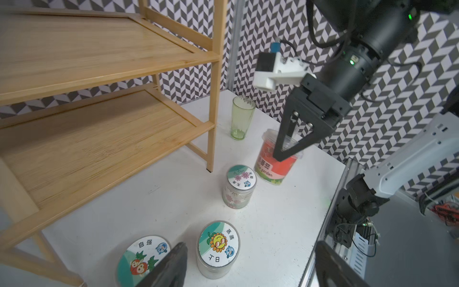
How far does the hand need to go straight ahead to be even with the jar @ (239, 185)?
(A) 29 mm
(B) 124 mm
(C) 255 mm
(D) 60 mm
=> C
how far sideways is the jar @ (239, 185) from the tool tip
(Unit: millimeters)
=> 9 mm to the left
